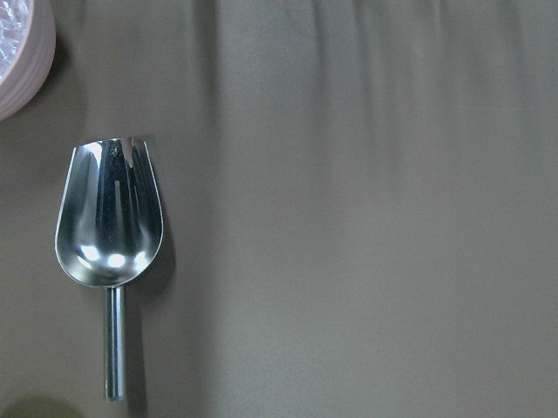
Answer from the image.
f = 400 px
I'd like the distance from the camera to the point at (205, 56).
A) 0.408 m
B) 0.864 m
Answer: A
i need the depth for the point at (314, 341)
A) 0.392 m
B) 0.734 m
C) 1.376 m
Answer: A
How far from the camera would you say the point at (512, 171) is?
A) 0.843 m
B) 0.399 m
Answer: B
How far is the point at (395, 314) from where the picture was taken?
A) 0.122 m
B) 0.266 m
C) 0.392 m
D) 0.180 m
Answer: C
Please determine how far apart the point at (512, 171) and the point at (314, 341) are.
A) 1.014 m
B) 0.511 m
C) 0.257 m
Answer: C
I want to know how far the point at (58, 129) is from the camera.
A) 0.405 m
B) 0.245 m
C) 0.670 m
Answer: A
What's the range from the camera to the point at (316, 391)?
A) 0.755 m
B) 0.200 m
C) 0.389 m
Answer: C
